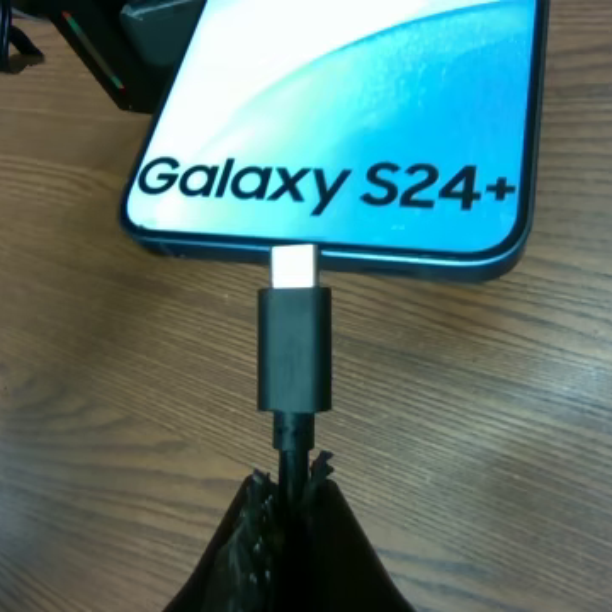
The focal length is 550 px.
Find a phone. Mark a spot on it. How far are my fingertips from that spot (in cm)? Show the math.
Where the fingertips would meet: at (303, 506), depth ≈ 9.5 cm
Phone: at (345, 135), depth ≈ 9.8 cm
Forward = object depth − fingertip depth = 9.8 − 9.5 = 0.3 cm
Right of the fingertips ≈ 0.8 cm
Down from the fingertips ≈ -6.5 cm
Total distance = √(forward² + right² + down²) = √(0.3² + 0.8² + (-6.5)²) = 6.6 cm
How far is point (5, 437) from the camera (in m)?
0.41
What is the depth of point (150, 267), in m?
0.38
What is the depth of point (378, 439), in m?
0.30
